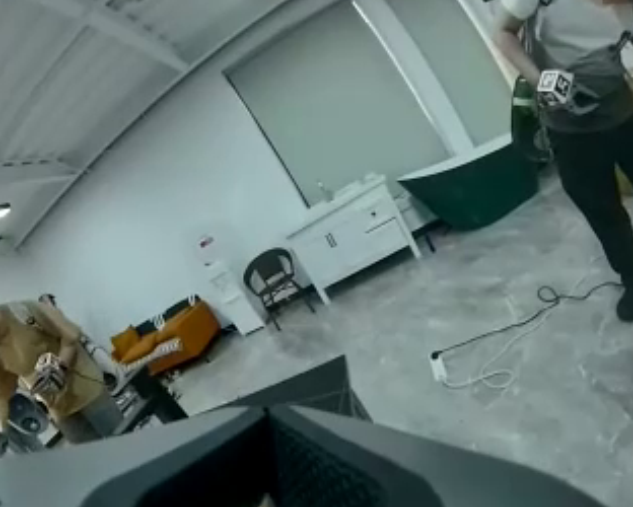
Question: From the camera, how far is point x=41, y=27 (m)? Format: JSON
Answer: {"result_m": 1.256}

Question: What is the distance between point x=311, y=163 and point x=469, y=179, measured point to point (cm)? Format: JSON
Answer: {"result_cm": 154.8}

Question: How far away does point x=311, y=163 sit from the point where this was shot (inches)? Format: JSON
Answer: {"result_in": 124.6}

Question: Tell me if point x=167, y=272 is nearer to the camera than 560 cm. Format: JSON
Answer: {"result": true}

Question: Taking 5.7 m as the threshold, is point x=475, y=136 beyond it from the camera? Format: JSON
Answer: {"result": false}

